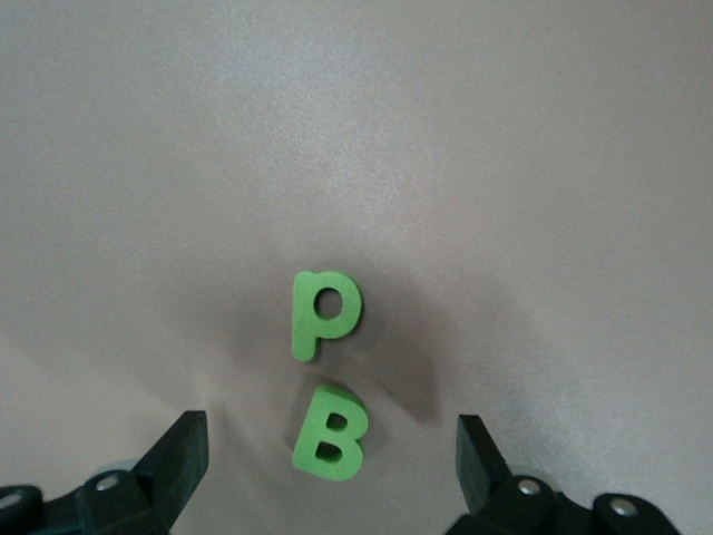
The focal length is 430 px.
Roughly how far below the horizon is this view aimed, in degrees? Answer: 87
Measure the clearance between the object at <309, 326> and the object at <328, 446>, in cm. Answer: 1.1
